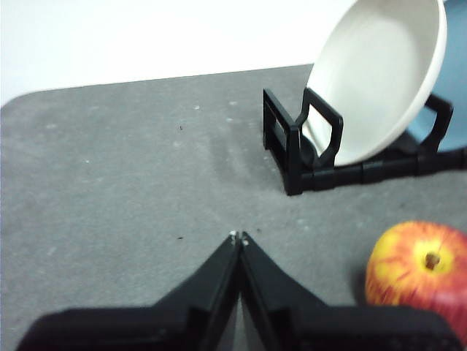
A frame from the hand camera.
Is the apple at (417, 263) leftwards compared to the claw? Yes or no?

no

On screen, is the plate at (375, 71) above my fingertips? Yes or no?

yes

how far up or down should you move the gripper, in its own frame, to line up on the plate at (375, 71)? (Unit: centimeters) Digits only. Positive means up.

5.1

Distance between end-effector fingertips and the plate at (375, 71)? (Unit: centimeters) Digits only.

32.2

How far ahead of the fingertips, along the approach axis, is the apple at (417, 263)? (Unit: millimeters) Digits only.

44

